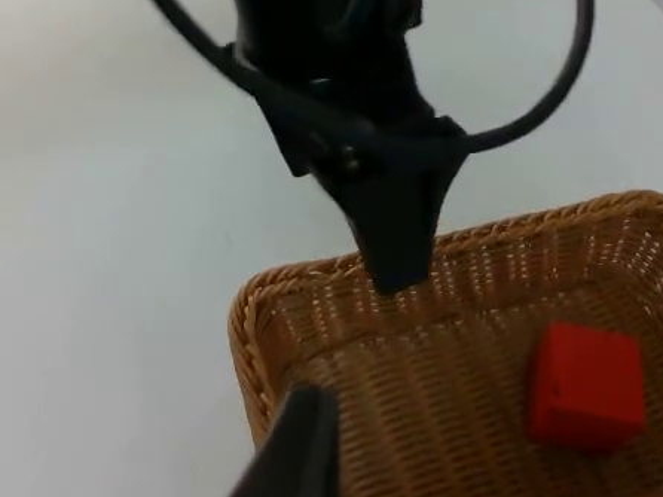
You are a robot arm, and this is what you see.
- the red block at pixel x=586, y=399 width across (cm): 6
